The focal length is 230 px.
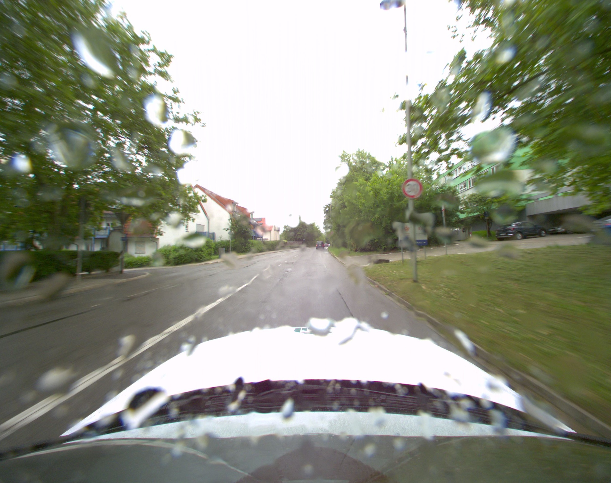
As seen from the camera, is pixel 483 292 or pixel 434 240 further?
pixel 434 240

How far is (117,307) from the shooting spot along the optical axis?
5.65 m

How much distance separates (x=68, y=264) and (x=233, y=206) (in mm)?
31376

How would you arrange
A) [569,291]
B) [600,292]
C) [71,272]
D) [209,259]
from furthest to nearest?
1. [209,259]
2. [71,272]
3. [569,291]
4. [600,292]

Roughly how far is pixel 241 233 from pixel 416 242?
27.1m

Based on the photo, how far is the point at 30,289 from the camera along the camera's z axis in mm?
8274

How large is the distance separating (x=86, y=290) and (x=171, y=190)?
6.03 metres

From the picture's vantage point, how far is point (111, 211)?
1216 centimetres

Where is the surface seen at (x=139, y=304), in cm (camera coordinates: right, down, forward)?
(-429, 160, 577)

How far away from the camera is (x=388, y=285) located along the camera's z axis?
7.20 m

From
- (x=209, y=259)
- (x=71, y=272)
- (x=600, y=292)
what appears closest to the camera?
(x=600, y=292)

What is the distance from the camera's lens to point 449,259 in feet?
37.6

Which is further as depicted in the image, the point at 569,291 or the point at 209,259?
the point at 209,259

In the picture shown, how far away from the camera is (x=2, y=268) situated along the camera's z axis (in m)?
8.18

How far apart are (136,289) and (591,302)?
1210 centimetres

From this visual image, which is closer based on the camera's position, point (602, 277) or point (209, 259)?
point (602, 277)

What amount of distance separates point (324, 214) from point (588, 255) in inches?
2474

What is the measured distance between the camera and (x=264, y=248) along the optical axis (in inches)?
1593

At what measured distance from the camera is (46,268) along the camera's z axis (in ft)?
30.9

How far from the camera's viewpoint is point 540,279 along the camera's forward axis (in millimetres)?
5819

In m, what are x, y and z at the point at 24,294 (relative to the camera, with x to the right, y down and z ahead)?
(-9.31, 1.75, 7.46)

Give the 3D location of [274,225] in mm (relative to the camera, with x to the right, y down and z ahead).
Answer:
(-11156, -4648, 71610)

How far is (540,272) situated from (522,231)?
18830mm
